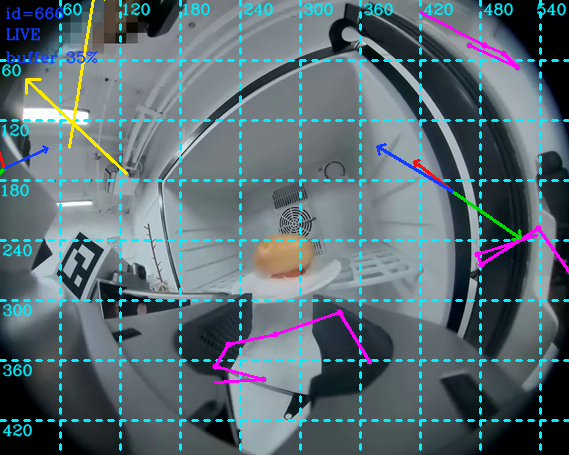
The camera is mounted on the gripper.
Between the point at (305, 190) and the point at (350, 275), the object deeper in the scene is the point at (305, 190).
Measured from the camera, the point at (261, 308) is 0.376 metres away.
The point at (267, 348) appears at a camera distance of 0.233 metres.
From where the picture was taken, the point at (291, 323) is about 0.310 metres away.
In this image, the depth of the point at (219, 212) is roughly 0.335 metres.
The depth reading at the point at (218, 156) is 0.202 metres.
